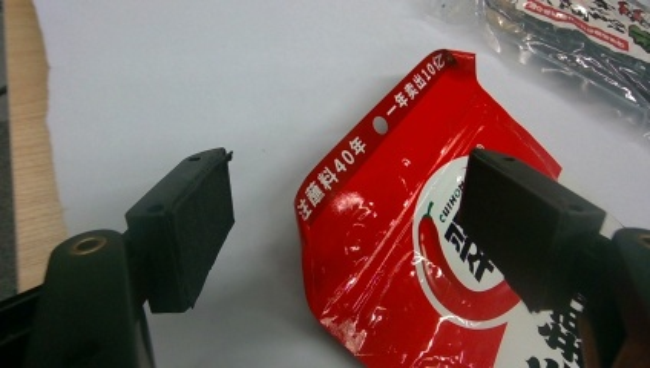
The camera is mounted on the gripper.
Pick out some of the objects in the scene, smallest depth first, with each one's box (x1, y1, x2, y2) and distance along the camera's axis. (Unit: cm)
1. red seasoning packet: [294, 51, 583, 368]; 12.6 cm
2. clear plastic food package: [477, 0, 650, 123]; 23.5 cm

